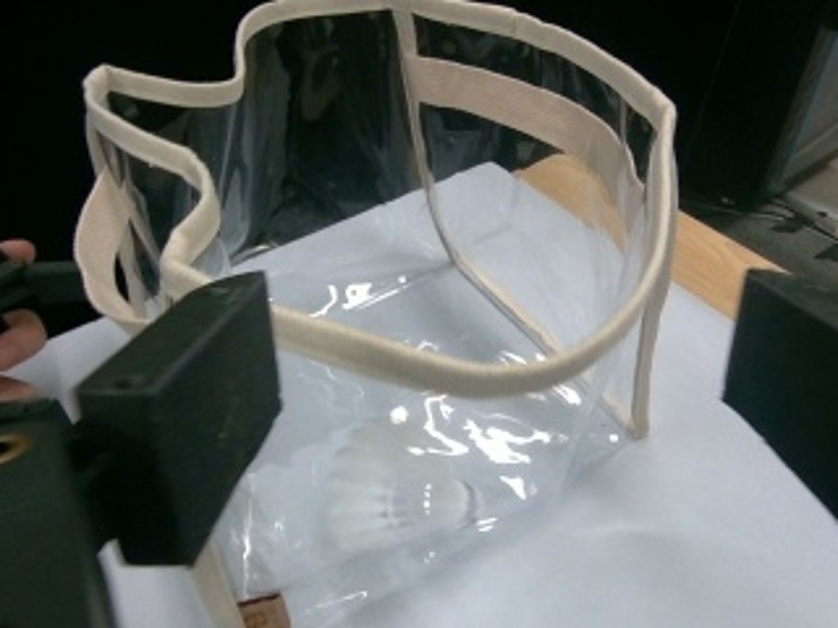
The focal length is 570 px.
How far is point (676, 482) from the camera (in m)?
0.317
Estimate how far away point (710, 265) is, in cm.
47.0
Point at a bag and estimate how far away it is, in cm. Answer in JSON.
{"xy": [422, 163], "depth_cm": 37.7}
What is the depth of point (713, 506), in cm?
30.7
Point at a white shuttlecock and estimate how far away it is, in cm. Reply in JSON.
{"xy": [396, 498], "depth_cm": 31.9}
